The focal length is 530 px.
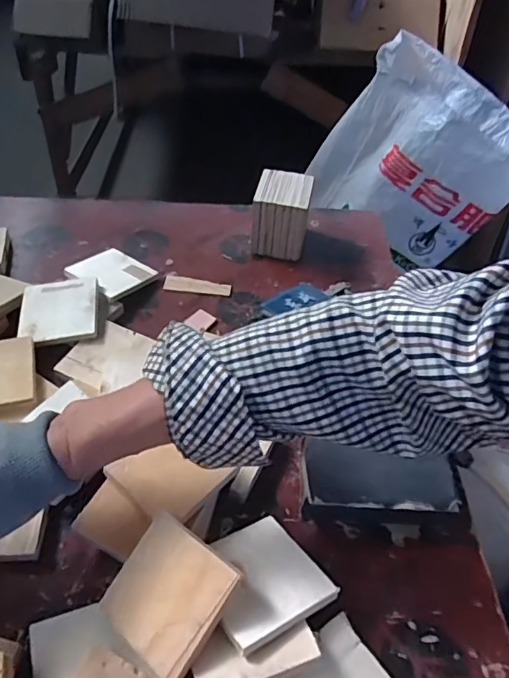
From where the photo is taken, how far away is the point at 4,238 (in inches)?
28.08

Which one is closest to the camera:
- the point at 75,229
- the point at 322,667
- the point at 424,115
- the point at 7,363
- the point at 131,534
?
the point at 322,667

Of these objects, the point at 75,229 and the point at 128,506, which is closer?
the point at 128,506

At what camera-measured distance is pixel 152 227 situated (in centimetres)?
79.9

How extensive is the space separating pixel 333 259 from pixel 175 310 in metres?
0.246

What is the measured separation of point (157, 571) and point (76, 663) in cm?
8.0

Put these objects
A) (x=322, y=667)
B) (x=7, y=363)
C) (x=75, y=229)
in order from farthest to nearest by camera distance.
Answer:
(x=75, y=229) → (x=7, y=363) → (x=322, y=667)

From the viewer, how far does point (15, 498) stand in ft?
1.195

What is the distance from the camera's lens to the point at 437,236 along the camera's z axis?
118.0cm

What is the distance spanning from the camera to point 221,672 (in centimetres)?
37.3

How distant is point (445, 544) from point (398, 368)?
24.2 cm

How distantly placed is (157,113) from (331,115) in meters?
0.515

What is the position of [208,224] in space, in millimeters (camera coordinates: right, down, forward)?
(-72, -179, 817)

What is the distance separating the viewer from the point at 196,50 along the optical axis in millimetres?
1348

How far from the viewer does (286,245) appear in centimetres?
75.2

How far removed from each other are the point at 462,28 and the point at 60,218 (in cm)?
118.4

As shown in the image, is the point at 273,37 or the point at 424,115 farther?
the point at 273,37

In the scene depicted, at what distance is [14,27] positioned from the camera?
4.013ft

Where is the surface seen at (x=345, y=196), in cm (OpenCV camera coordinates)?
(22.2, -35.2, 130.4)

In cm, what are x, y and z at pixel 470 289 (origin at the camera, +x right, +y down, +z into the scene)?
(12.3, -2.8, 30.6)

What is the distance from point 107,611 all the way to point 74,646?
0.031 metres

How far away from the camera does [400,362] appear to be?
0.333 meters

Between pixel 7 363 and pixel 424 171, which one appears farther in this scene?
pixel 424 171
